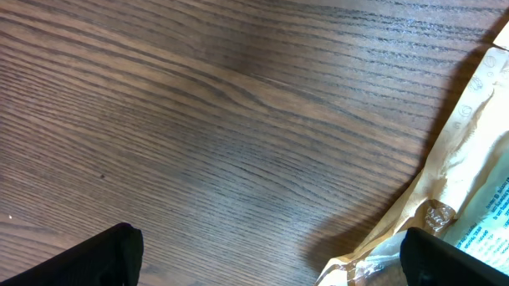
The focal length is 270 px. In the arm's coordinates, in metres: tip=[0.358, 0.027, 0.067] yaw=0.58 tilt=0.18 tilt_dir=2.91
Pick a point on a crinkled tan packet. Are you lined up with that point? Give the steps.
Crinkled tan packet: at (493, 114)
Spot straight below the gripper: (282, 160)
Offset right in the picture ≈ 0.107 m
Offset up in the picture ≈ 0.034 m
Picture right, in the arm's axes = (cos(yaw), sin(yaw)) = (cos(0.58), sin(0.58)) = (0.836, 0.548)
Picture up, in the arm's axes = (-sin(yaw), cos(yaw)) = (-0.548, 0.836)
Move = offset right * picture right + offset up * picture up = 0.107 * (0.836, 0.548) + 0.034 * (-0.548, 0.836) = (0.071, 0.087) m
New position = tip + move = (0.358, 0.027) + (0.071, 0.087) = (0.429, 0.114) m
Length of the move = sqrt(0.071^2 + 0.087^2) = 0.112 m
Lined up (within 0.02 m)? 0.112 >= 0.02, so no
